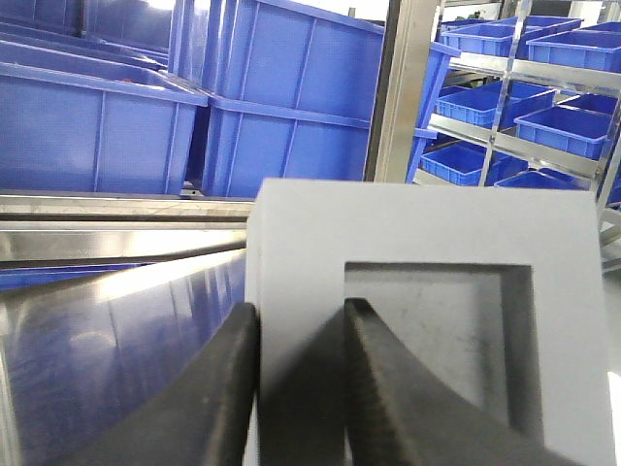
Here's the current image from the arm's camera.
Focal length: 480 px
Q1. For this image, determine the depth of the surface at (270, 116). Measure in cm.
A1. 76.4 cm

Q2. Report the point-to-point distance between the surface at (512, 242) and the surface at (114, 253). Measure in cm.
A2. 61.3 cm

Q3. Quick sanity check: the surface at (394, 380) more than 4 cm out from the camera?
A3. yep

